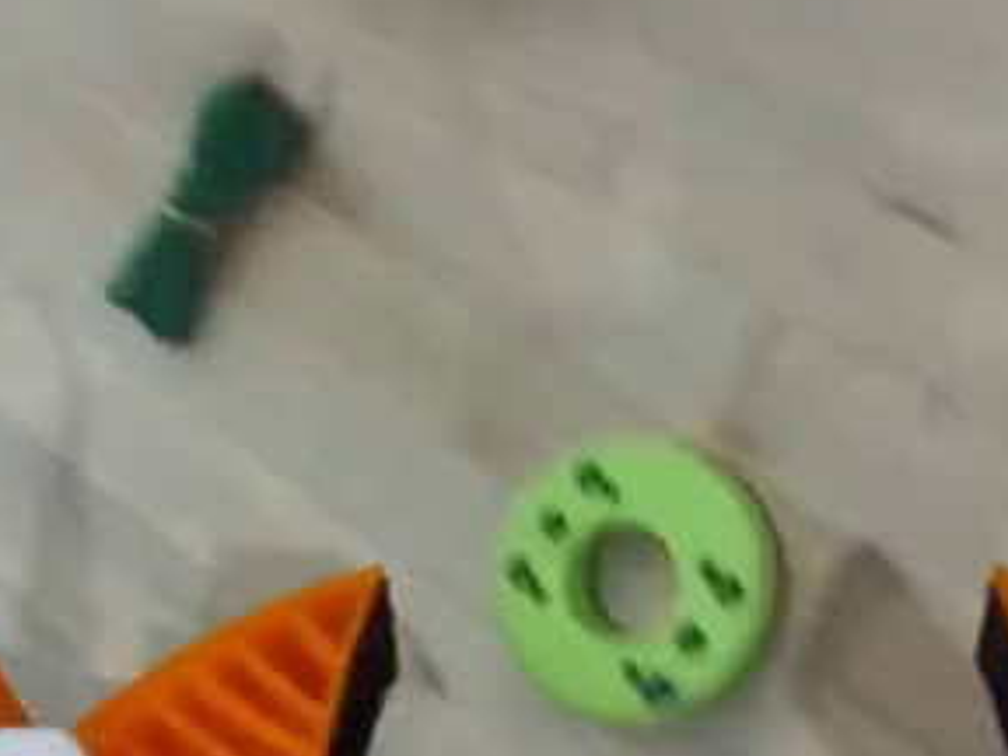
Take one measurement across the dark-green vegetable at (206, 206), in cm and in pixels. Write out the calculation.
Real span ≈ 9.4 cm
Edges: (136, 317), (278, 92)
Apparent span = √((278 - 136)² + (317 - 92)²) = 266 px
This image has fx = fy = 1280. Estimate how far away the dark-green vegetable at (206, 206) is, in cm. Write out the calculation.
Depth = focal length × real span / apparent span = 1280 × 9.4 / 266 = 45.2 cm
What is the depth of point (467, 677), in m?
0.434
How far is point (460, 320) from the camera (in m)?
0.429
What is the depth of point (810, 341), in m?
0.383
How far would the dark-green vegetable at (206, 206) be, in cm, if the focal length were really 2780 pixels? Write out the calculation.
Depth = focal length × real span / apparent span = 2780 × 9.4 / 266 = 98.2 cm
